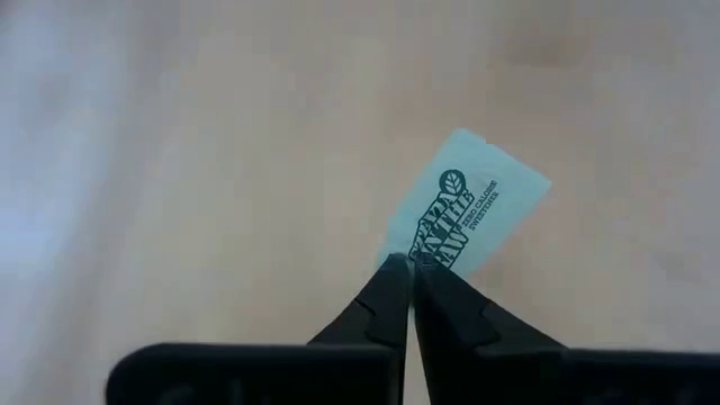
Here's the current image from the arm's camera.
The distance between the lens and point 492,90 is 20.7 cm.
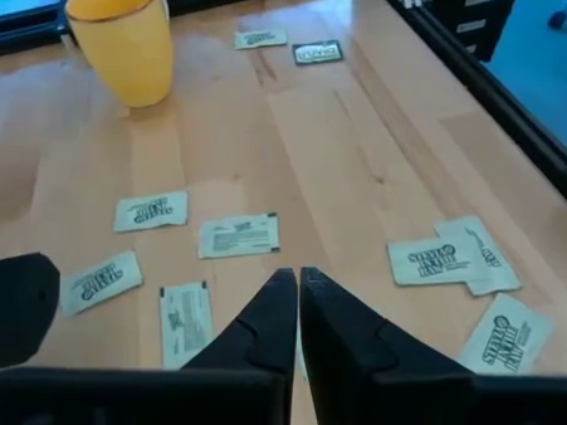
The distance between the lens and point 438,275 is 28.9 cm.
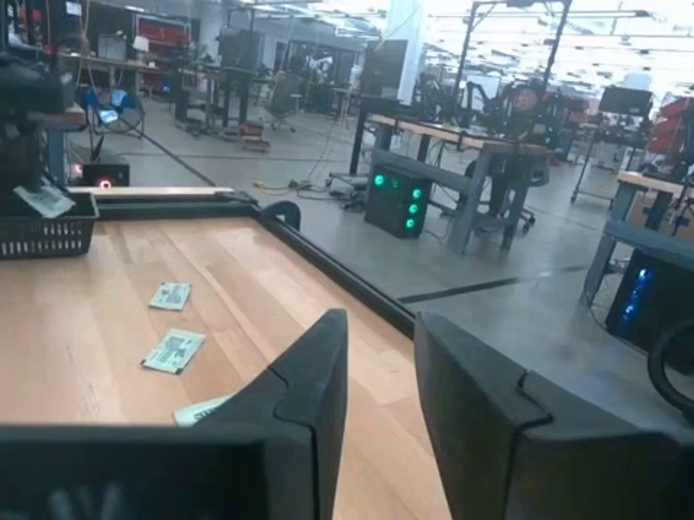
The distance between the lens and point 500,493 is 6.5 cm.
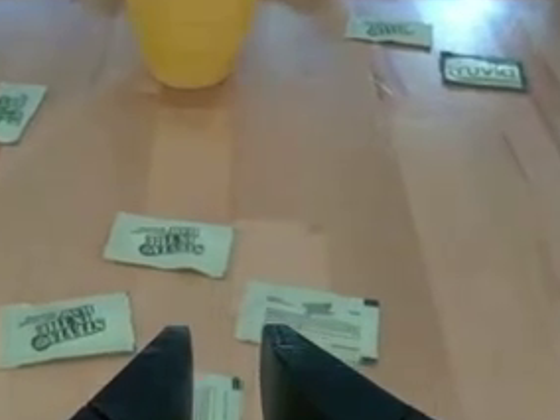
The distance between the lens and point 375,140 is 40.9 cm.
